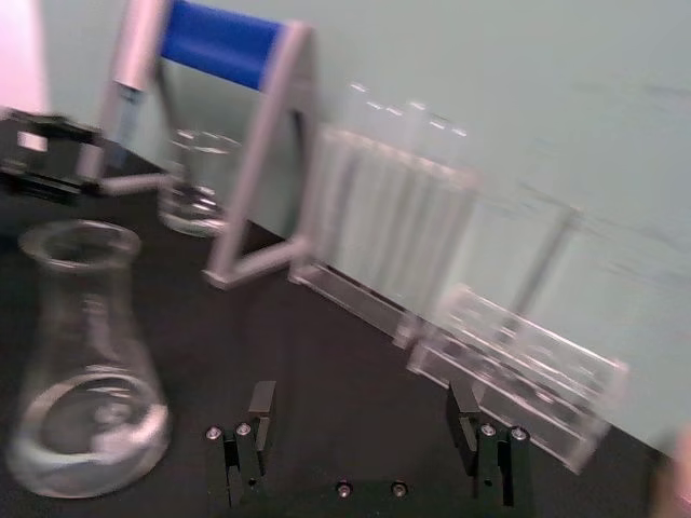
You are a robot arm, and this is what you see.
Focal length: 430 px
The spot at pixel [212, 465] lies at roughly 12.7 cm from the camera.
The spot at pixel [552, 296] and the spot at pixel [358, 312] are 19.7 cm apart.
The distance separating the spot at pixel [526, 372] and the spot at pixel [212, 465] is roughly 37.6 cm.
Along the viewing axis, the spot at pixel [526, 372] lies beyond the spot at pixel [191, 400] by 10.7 cm.
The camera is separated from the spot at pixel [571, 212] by 37.9 cm.
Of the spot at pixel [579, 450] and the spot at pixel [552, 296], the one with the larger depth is the spot at pixel [552, 296].
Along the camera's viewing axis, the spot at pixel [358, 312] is 47.3 cm out.
